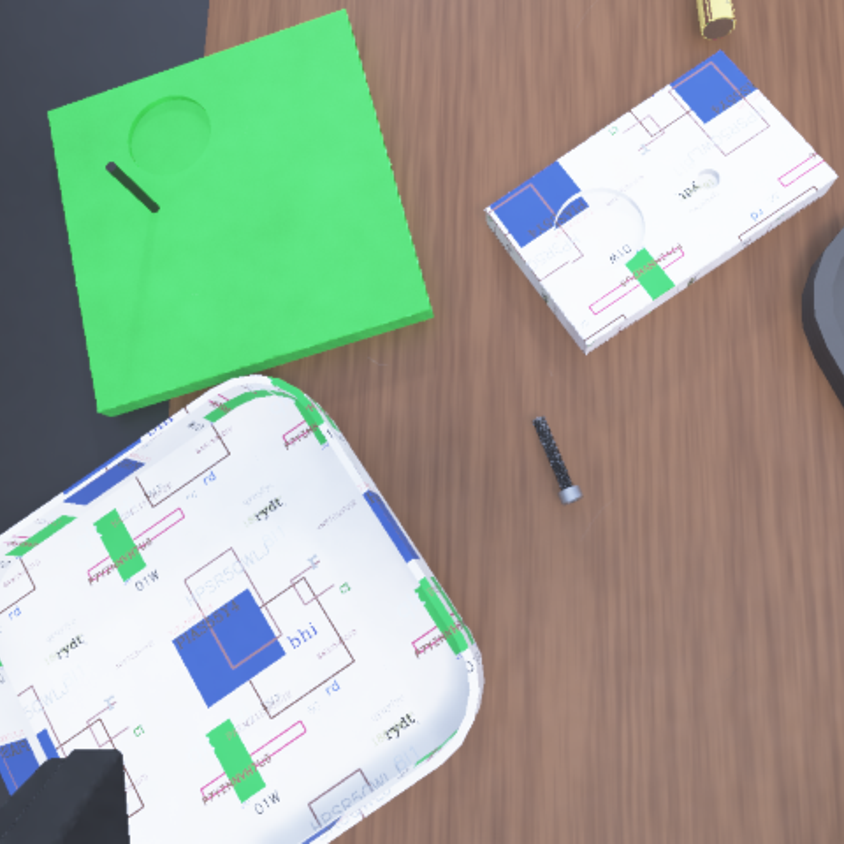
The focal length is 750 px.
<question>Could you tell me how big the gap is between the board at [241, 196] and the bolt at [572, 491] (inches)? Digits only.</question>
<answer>2.5</answer>
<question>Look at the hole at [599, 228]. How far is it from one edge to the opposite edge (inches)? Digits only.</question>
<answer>1.5</answer>
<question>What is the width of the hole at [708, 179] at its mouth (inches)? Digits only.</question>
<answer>0.4</answer>
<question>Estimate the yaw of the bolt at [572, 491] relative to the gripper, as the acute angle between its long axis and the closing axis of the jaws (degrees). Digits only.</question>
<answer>70</answer>
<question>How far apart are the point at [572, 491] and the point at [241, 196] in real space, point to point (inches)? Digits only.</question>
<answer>7.8</answer>
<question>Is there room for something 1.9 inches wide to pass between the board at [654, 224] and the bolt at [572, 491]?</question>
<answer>no</answer>
